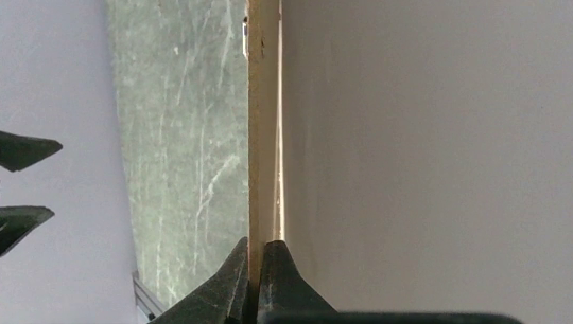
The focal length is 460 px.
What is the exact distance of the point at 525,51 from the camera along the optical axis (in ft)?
0.763

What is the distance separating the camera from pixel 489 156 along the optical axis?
255 millimetres

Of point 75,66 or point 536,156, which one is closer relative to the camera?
point 536,156

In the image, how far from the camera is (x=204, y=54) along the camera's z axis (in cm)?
53.2

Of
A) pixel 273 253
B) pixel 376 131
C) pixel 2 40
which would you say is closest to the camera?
pixel 273 253

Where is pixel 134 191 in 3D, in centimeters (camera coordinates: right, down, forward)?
(-28.6, 5.5, 85.8)

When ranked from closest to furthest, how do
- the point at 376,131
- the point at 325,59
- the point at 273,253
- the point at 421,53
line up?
the point at 273,253 < the point at 421,53 < the point at 376,131 < the point at 325,59

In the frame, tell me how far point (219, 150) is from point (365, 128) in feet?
0.803

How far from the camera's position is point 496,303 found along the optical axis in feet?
0.856

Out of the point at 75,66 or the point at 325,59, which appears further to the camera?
the point at 75,66

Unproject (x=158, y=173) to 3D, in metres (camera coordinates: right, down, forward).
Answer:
(-0.202, 0.018, 0.724)

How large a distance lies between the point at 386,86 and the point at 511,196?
108 mm

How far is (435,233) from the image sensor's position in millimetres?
291

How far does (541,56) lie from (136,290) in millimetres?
909

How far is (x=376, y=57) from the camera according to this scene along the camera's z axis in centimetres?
31.6

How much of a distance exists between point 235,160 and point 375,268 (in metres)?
0.222

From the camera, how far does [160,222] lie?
2.479 feet

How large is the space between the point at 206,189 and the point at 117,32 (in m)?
0.384

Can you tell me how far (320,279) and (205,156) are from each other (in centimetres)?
24.5

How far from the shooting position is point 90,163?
2.875 feet

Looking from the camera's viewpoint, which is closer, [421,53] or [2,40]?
[421,53]

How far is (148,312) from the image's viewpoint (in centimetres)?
90.1

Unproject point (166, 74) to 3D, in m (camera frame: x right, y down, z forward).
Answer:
(-0.165, -0.119, 0.637)
